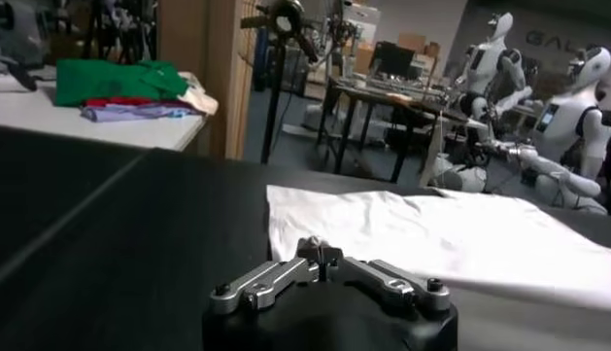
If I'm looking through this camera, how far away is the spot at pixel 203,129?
~1108 millimeters
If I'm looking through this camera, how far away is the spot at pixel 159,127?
~714 millimeters
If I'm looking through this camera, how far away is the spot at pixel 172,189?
~472 millimeters
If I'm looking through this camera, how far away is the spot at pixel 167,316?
~276 millimeters
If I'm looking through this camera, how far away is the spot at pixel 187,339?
~260 millimeters
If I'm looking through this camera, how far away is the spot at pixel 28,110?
~653 millimeters
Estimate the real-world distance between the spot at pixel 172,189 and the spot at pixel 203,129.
~679 millimeters
